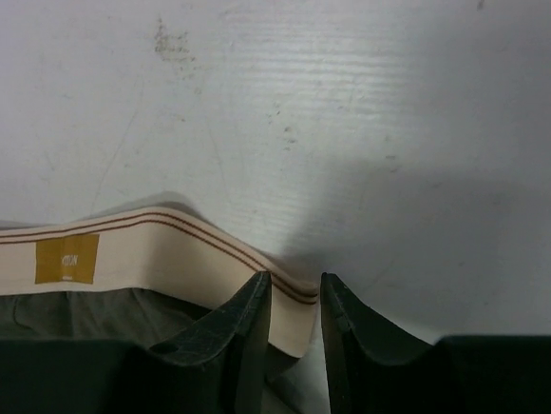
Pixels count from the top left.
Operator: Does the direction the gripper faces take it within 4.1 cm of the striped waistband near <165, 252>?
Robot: No
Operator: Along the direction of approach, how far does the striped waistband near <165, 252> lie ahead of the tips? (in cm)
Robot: 2.1
